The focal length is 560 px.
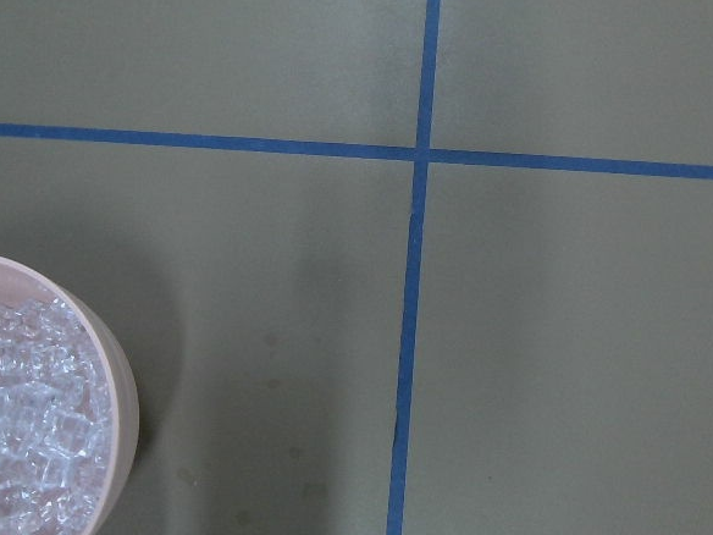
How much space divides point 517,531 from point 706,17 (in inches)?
15.53

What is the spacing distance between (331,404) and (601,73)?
309mm

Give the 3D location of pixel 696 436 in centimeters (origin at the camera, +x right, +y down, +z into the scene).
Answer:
(22.6, 11.3, 37.0)

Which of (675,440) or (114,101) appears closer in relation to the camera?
(675,440)

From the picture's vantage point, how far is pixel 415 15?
1.405 ft

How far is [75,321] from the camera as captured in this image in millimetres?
362

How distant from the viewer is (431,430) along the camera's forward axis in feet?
1.252

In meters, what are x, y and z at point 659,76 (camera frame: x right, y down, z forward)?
(0.222, -0.140, 0.409)

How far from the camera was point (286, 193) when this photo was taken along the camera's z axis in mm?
413

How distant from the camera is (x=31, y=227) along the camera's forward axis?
0.422 meters

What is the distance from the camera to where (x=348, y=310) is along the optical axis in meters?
0.398

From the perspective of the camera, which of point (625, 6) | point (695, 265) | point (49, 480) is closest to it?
point (49, 480)

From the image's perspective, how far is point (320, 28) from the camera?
43.1cm

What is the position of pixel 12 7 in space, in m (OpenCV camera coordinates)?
(-0.272, -0.206, 0.451)

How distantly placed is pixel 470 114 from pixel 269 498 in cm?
30.6

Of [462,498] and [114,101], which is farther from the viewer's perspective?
[114,101]

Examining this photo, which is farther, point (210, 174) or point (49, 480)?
point (210, 174)

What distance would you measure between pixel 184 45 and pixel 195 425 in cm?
28.3

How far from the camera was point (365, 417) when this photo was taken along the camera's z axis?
386 millimetres

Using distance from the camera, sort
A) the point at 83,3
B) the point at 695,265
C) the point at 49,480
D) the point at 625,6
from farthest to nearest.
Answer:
the point at 83,3
the point at 625,6
the point at 695,265
the point at 49,480

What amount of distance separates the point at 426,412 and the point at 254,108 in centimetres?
25.4

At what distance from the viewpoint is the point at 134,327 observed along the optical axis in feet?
1.329

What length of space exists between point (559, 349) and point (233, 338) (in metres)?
0.226
